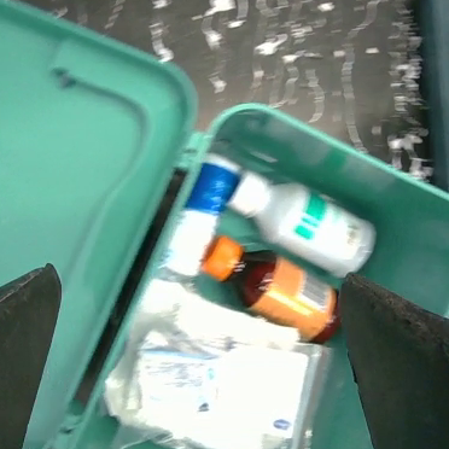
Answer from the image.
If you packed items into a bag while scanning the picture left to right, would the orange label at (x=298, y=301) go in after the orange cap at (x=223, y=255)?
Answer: yes
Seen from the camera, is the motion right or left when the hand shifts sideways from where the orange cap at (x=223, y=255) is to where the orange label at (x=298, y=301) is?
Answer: right
